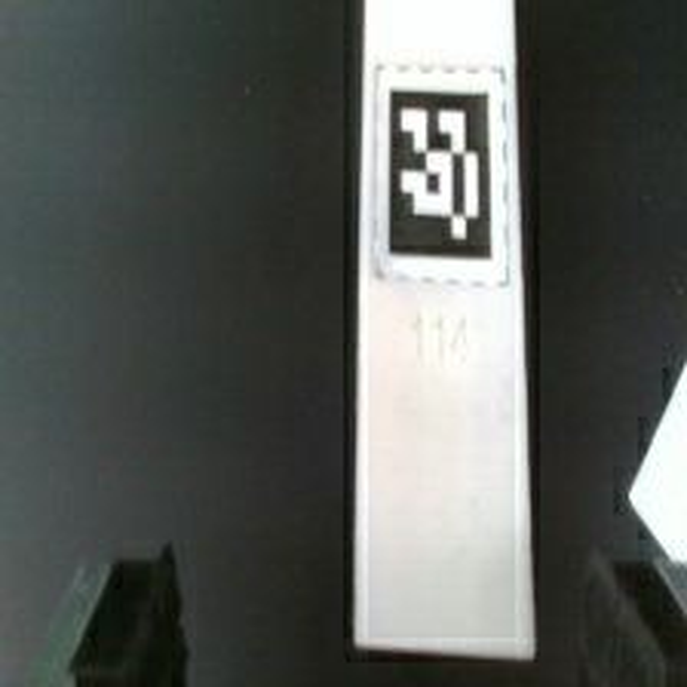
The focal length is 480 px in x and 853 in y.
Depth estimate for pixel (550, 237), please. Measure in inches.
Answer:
It's roughly 5.0 in from the lens.
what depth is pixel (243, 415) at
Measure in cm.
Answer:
It's 12.1 cm away.
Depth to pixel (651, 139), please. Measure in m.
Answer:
Looks like 0.132 m.
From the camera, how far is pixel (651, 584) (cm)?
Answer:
About 7.5 cm from the camera.
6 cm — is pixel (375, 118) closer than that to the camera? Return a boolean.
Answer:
false
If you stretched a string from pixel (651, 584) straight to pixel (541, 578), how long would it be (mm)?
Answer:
About 42 mm apart.
